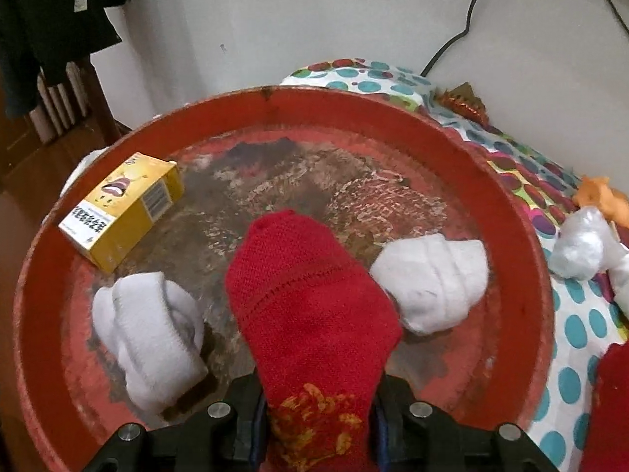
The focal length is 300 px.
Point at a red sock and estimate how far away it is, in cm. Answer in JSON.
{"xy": [320, 328], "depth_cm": 9.4}
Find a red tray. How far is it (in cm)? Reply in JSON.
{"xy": [369, 168], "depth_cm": 22.7}
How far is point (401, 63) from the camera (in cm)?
32.2
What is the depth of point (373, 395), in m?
0.09
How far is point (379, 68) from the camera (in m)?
0.31
